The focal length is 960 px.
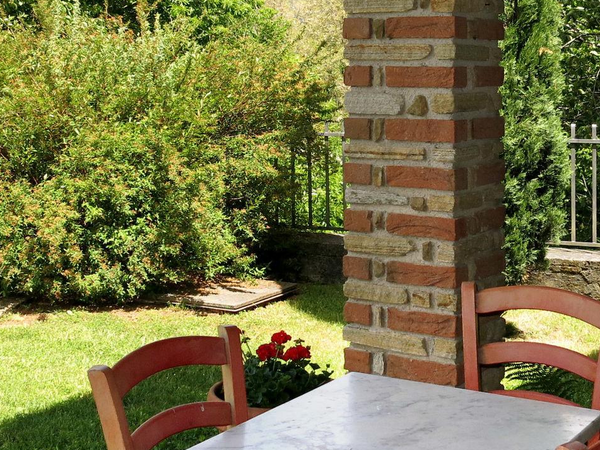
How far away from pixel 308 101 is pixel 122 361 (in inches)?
269

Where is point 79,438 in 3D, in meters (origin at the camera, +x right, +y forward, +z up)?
(-1.06, 4.56, -1.02)

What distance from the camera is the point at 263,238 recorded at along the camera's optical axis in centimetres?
872

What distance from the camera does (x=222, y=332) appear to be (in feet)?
7.89

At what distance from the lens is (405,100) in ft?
10.5

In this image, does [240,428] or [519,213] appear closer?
[240,428]

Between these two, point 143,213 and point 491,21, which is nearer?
point 491,21

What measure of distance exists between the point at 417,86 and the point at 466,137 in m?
0.24

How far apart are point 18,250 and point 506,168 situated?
363 centimetres

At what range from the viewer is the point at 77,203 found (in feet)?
24.5

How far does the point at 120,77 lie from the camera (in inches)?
306

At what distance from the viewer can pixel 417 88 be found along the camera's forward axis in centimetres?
318

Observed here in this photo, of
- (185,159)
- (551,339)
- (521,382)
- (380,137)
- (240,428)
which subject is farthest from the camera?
(185,159)

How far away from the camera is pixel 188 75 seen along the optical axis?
8079 millimetres

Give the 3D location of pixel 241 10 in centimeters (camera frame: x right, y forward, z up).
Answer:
(-127, 2063, 468)

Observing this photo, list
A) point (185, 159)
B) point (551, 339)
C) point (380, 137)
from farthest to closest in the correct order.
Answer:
point (185, 159) > point (551, 339) > point (380, 137)

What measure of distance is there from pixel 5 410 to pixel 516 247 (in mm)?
3562

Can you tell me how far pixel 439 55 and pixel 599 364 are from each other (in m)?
1.16

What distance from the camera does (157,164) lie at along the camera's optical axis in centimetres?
756

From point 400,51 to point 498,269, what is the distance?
0.88m

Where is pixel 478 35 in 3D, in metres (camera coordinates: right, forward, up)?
(0.60, 3.25, 0.65)

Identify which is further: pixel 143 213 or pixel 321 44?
pixel 321 44

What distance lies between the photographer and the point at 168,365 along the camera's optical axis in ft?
7.45
